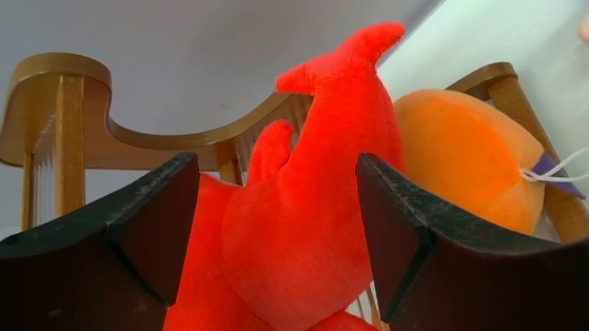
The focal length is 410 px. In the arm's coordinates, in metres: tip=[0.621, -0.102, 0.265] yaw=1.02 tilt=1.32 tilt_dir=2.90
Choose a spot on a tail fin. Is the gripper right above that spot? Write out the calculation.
Tail fin: pixel (272, 150)
Spot straight below the gripper: (330, 166)
Offset right in the image ≈ -0.035 m
Offset up in the image ≈ 0.011 m
Image right, in the arm's axes = (cos(yaw), sin(yaw)) = (cos(1.02), sin(1.02)) = (0.523, 0.852)
Image up, in the arm's axes = (-sin(yaw), cos(yaw)) = (-0.852, 0.523)
Move = offset right × image right + offset up × image up = -0.035 × (0.523, 0.852) + 0.011 × (-0.852, 0.523) = (-0.028, -0.024) m
Goal = tip + move = (0.621, -0.102) + (-0.028, -0.024) = (0.593, -0.126) m
Length of the move = √((-0.028)² + (-0.024)²) = 0.037 m
Lined up (within 0.02 m)? 0.037 ≥ 0.02, so no
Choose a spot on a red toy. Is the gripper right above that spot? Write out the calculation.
Red toy: pixel (276, 264)
Spot straight below the gripper: (330, 166)
Offset right in the image ≈ -0.026 m
Offset up in the image ≈ -0.038 m
Image right, in the arm's axes = (cos(yaw), sin(yaw)) = (cos(1.02), sin(1.02)) = (0.523, 0.852)
Image up, in the arm's axes = (-sin(yaw), cos(yaw)) = (-0.852, 0.523)
Move = offset right × image right + offset up × image up = -0.026 × (0.523, 0.852) + (-0.038) × (-0.852, 0.523) = (0.019, -0.042) m
Goal = tip + move = (0.621, -0.102) + (0.019, -0.042) = (0.640, -0.144) m
Length of the move = √(0.019² + (-0.042)²) = 0.046 m
Lined up (within 0.02 m)? 0.046 ≥ 0.02, so no
